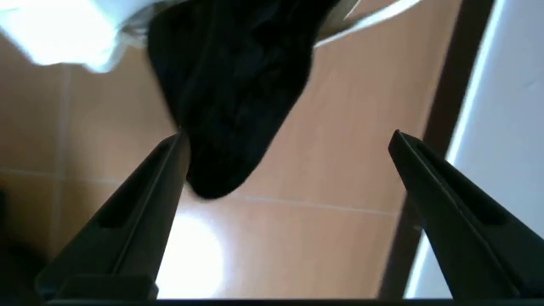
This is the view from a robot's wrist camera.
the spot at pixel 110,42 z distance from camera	25.7 cm
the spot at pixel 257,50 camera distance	23.3 cm
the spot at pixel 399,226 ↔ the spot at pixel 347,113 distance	35.5 cm
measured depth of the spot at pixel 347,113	66.0 cm
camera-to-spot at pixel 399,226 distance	75.6 cm
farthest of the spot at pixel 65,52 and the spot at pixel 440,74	The spot at pixel 440,74
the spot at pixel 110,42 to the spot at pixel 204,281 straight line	58.4 cm
